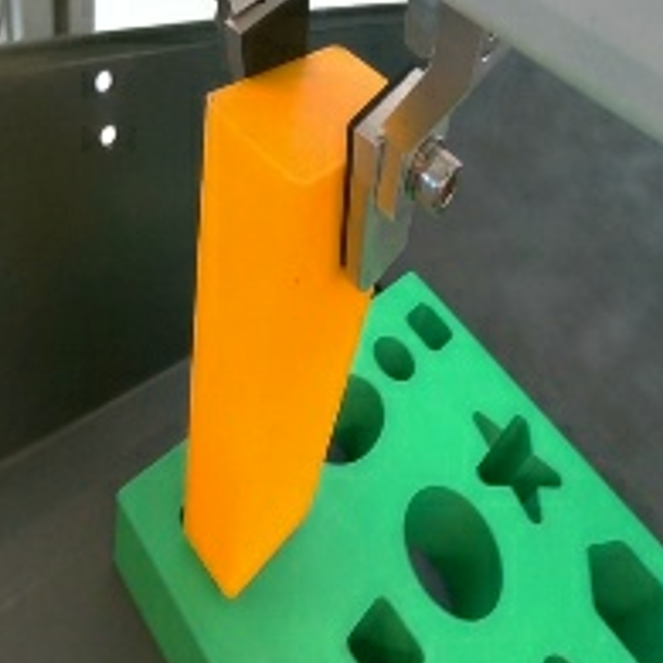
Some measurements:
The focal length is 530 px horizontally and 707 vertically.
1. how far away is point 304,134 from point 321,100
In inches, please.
Approx. 0.5 inches.
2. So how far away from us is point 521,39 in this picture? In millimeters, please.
Approx. 76 millimeters.
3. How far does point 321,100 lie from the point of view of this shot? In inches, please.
Approx. 4.9 inches.
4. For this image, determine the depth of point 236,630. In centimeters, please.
Approx. 21.2 centimeters.
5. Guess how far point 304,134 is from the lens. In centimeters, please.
Approx. 11.7 centimeters.
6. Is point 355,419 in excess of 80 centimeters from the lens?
No.
